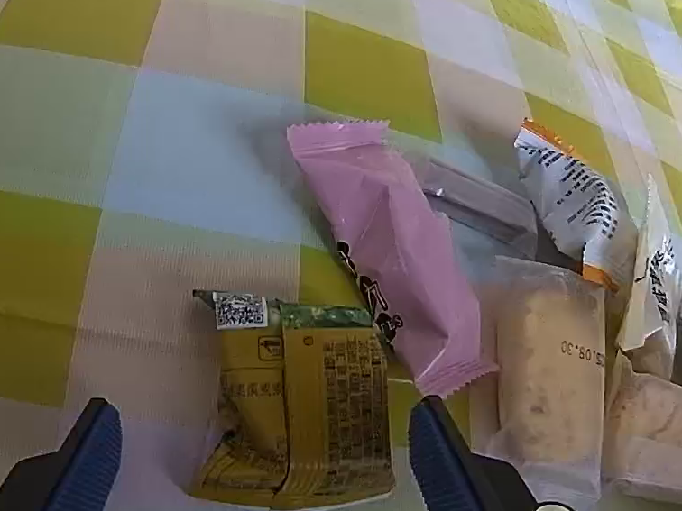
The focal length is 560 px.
Which is nearer to us in this shot, the bread packet seen at (398,250) or the yellow packet seen at (302,416)?
Options: the yellow packet | the bread packet
Answer: the yellow packet
Determine the physical width of the bread packet seen at (398,250).
Options: 0.15m | 0.03m | 0.09m | 0.05m
Answer: 0.03m
